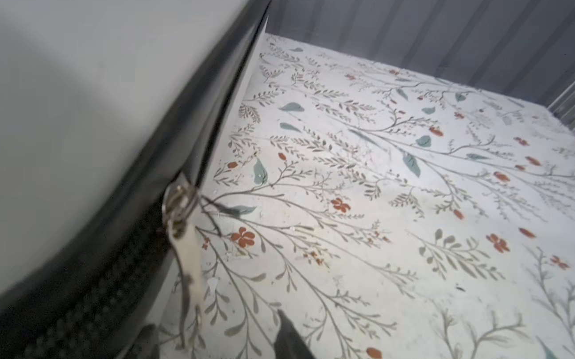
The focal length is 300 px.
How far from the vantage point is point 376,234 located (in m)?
0.248

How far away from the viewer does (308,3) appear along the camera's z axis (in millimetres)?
505

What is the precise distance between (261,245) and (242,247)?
0.044 feet

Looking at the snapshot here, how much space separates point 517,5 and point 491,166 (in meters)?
0.280

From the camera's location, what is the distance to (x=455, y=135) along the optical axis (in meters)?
0.404

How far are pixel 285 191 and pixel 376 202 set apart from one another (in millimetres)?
80

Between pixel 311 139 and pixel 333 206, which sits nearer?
pixel 333 206

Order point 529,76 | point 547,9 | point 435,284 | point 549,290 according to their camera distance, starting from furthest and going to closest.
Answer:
point 529,76 → point 547,9 → point 549,290 → point 435,284

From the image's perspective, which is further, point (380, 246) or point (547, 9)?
point (547, 9)

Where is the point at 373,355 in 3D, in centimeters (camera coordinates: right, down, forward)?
(4.4, 9.0, 18.2)

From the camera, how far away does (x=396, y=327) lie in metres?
0.199

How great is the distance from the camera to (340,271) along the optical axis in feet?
0.698

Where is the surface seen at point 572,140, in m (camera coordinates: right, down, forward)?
(0.358, -0.049, 0.486)

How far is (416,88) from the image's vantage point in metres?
0.479

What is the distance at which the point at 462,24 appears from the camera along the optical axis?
0.525 m

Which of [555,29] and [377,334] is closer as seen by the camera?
[377,334]

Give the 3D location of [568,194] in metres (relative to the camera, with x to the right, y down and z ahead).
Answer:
(0.273, 0.013, 0.377)

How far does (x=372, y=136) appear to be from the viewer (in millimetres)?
350

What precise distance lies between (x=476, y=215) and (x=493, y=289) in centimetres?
7.4

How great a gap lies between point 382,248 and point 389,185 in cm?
7.4

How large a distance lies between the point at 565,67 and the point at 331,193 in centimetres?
51.3

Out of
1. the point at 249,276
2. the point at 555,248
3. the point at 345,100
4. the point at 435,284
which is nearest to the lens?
the point at 249,276

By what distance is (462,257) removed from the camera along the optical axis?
0.261m
